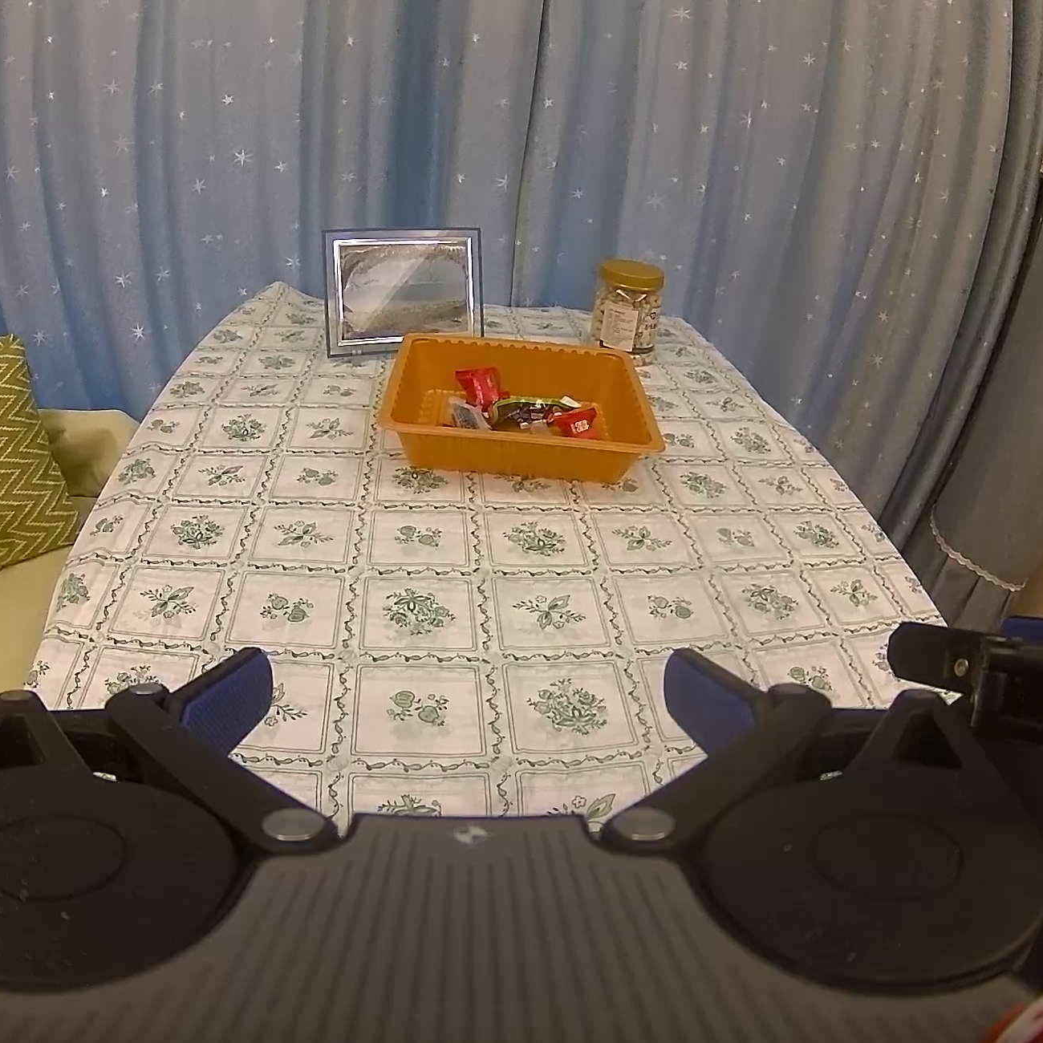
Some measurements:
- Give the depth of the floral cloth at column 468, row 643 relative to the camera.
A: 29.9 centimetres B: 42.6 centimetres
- B
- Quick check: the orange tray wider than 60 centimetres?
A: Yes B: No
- B
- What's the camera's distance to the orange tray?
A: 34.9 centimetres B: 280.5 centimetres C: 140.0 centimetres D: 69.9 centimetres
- D
